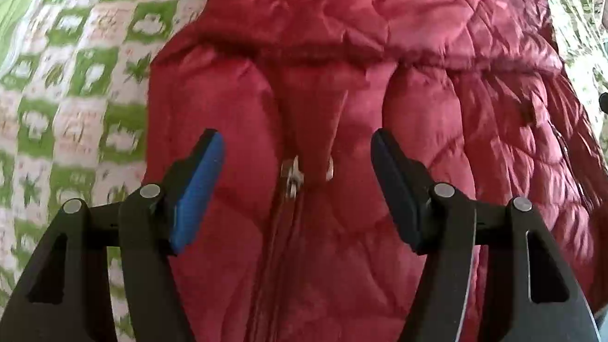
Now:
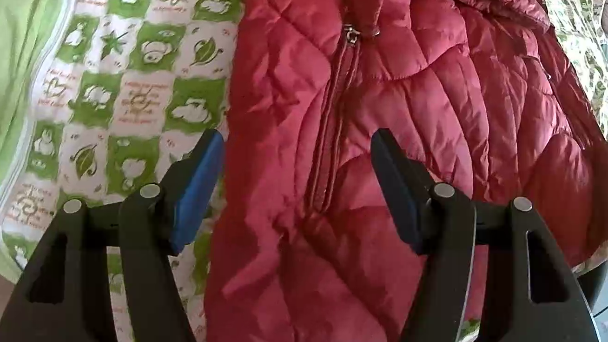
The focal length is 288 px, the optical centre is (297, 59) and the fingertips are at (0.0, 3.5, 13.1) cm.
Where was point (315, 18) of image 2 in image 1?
[241, 162]
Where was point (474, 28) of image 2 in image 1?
[472, 107]
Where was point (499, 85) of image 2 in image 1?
[500, 180]
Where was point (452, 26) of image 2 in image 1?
[442, 121]
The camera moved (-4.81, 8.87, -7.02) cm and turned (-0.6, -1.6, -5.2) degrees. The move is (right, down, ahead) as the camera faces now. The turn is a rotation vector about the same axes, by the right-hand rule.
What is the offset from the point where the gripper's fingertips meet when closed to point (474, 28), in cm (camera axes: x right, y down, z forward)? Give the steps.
In image 1: (472, 107)
Lens distortion: too large to triangulate
Depth ≈ 28.4 cm
Right of the camera ≈ 20.4 cm
Down from the camera ≈ -3.5 cm
Offset = (right, down, depth) − fingertips = (20.4, -3.5, 28.4) − (0.0, 3.5, 13.1) = (20.4, -7.0, 15.3) cm
Between the fingers? no
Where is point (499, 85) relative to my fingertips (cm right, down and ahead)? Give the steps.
In image 1: (500, 180)
Lens distortion: too large to triangulate
Depth ≈ 24.9 cm
Right of the camera ≈ 21.5 cm
Down from the camera ≈ 2.8 cm
Offset = (right, down, depth) − fingertips = (21.5, 2.8, 24.9) − (0.0, 3.5, 13.1) = (21.5, -0.7, 11.8) cm
Between the fingers? no
